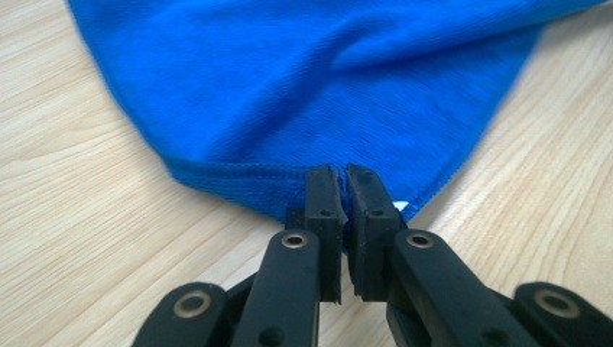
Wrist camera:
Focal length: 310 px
### Tell me the distance between the camera and the point at <314, 266>.
2.5 inches

### Guess how far the point at <96, 198> is from the lens.
6.1 inches

### Which one is deeper in the image, the point at <299, 25> or the point at <341, 45>?
the point at <299, 25>

### camera to the point at <12, 198> distance pls
6.2 inches

